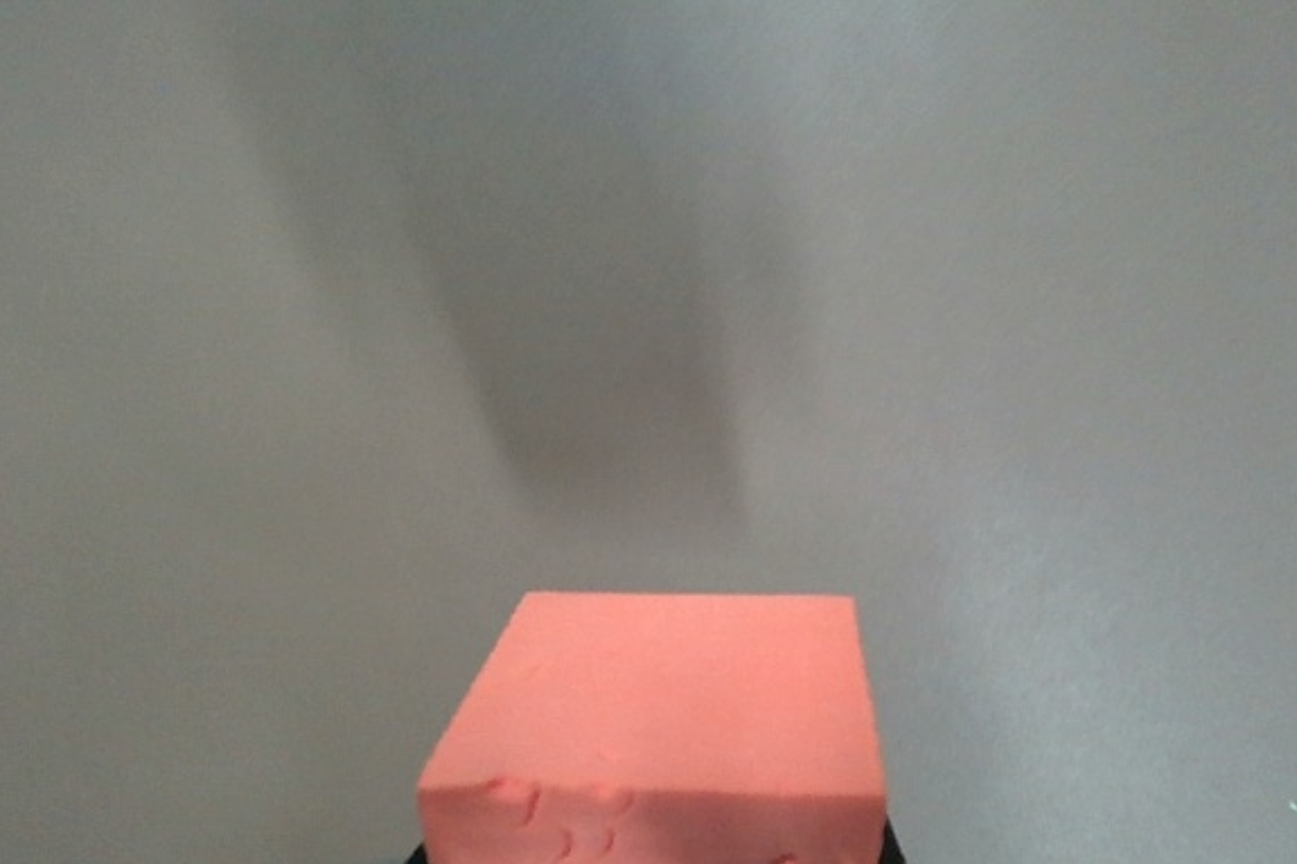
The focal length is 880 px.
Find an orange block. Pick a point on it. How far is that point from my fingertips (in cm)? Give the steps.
Where the fingertips would meet: pixel (674, 845), depth ≈ 16.4 cm
Orange block: pixel (655, 797), depth ≈ 10.9 cm
Ahead = object depth − fingertip depth = 10.9 − 16.4 = -5.5 cm
Right of the fingertips ≈ 0.1 cm
Down from the fingertips ≈ -2.7 cm
Straight-line distance = √(ahead² + right² + down²) = √((-5.5)² + 0.1² + (-2.7)²) = 6.1 cm
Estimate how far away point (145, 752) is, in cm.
31.8
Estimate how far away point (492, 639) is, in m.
0.293
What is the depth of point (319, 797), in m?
0.316
